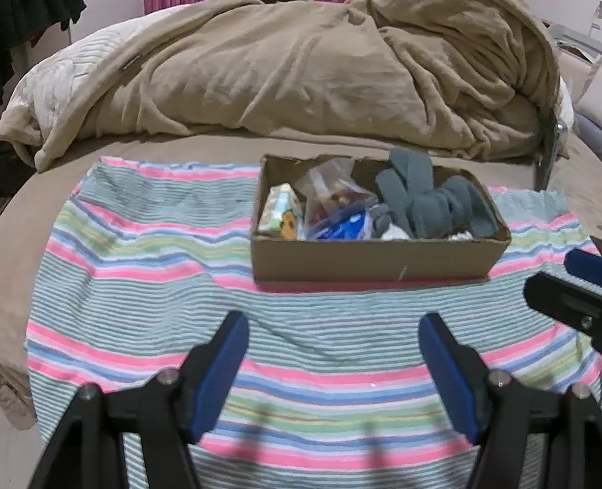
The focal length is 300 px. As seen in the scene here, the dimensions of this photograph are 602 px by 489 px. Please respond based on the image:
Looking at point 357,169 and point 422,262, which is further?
point 357,169

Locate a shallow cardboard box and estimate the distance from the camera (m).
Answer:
(373, 263), 0.265 m

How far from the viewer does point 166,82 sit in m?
0.442

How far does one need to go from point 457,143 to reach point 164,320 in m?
0.571

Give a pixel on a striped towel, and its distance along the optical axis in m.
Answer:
(186,277), 0.279 m

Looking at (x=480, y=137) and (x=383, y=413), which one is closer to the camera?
(x=383, y=413)

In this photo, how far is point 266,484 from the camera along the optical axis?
146 millimetres

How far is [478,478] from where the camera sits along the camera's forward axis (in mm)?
40

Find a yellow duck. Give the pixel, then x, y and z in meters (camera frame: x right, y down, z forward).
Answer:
(279, 214), at (-0.020, -0.028, 0.279)

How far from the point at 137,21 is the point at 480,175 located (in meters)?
0.800

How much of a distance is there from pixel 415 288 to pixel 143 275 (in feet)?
0.931

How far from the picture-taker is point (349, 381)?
0.233m

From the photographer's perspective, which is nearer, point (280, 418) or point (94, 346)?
point (280, 418)

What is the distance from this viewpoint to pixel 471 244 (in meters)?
0.245

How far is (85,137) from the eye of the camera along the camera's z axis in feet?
1.638

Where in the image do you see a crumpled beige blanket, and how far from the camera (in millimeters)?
(309,61), 453 millimeters

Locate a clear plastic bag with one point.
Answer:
(329,189)

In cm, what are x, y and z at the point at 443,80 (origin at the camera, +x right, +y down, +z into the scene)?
(25.4, -30.4, 44.9)

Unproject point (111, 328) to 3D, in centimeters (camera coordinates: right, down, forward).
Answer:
(-19.0, 8.3, 24.9)

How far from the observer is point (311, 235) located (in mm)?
288

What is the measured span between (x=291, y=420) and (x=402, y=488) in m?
0.101

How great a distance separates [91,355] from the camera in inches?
8.83
